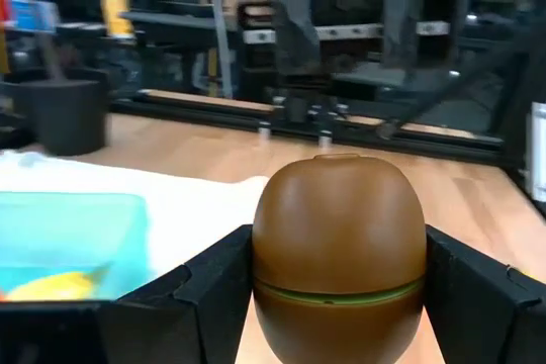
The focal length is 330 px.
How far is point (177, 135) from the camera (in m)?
0.542
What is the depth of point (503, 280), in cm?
6.8
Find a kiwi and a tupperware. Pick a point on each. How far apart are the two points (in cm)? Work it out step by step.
Kiwi: at (340, 255), depth ~ 7.6 cm
Tupperware: at (61, 231), depth ~ 26.0 cm
Gap across the image ~ 20.6 cm
Depth gap = 26.0 - 7.6 = 18.4 cm
Distance = sqrt(gap across the image**2 + depth gap**2) = sqrt(20.6**2 + 18.4**2) = 27.6 cm
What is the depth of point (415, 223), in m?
0.083
